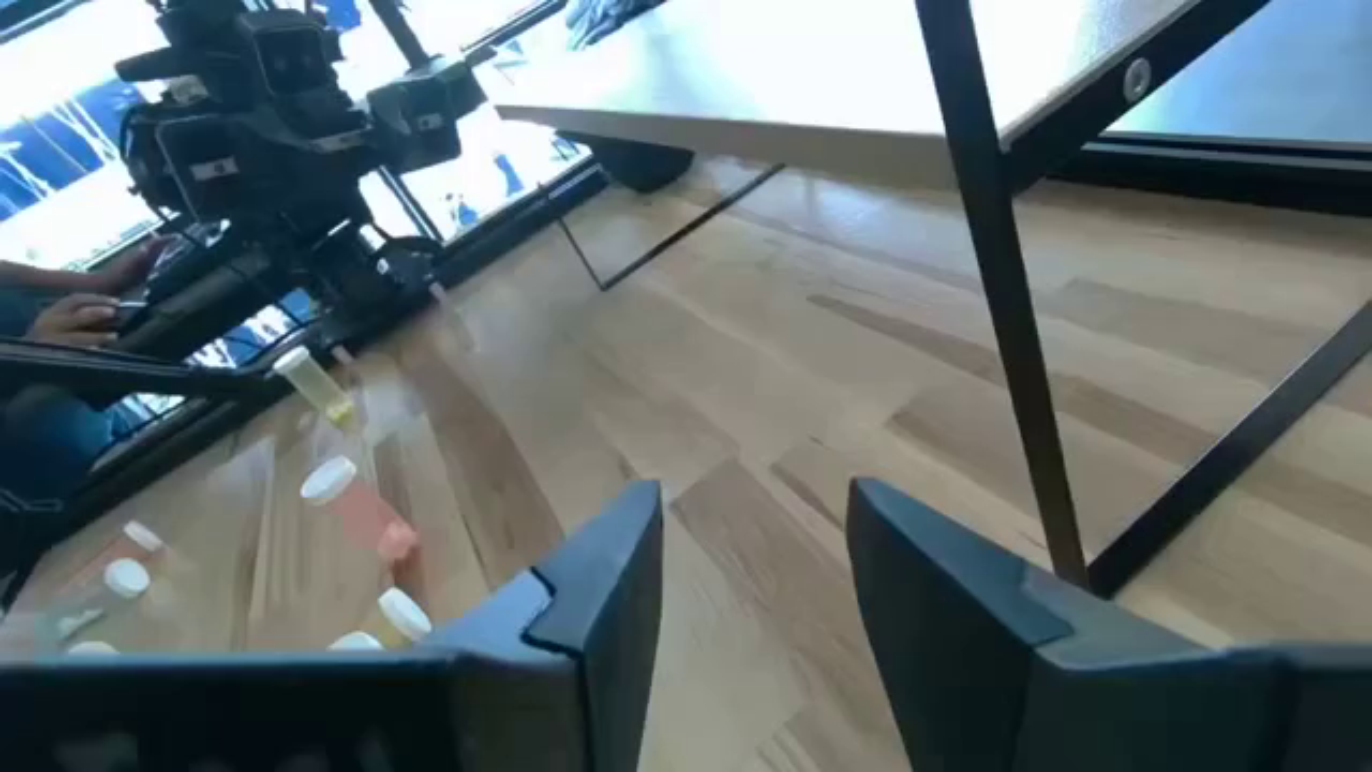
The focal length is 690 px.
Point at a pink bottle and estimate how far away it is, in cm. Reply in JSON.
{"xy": [335, 490], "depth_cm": 33.4}
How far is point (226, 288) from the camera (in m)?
0.909
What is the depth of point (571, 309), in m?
0.520
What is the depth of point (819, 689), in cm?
21.6
